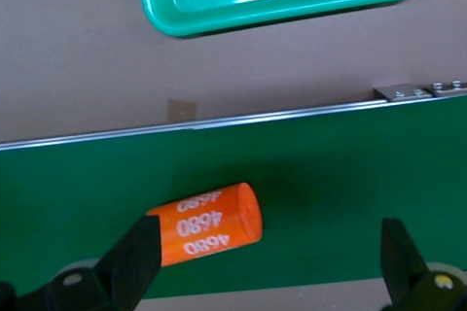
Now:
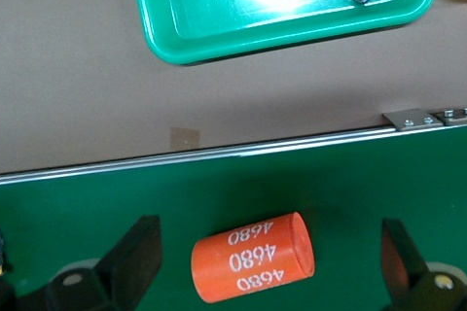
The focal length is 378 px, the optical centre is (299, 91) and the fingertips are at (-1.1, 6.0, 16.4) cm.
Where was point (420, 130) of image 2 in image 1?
[409, 101]
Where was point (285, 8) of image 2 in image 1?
out of view
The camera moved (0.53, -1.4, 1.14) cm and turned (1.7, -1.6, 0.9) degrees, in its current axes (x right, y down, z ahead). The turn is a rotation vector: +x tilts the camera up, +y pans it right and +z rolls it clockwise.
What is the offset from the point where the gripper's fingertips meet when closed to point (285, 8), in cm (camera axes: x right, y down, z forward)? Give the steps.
In image 1: out of view, so can't triangulate
Depth ≈ 34.1 cm
Right of the camera = (x − centre x) × depth / focal length = (285 − 299) × 34.1 / 378 = -1.3 cm
Down from the camera = (y − centre y) × depth / focal length = (8 − 91) × 34.1 / 378 = -7.5 cm
From the fingertips = (right, down, depth) − fingertips = (-1.3, -7.5, 34.1) − (-1.1, 6.0, 16.4) = (-0.2, -13.5, 17.7) cm
Is that point where the fingertips would close? no
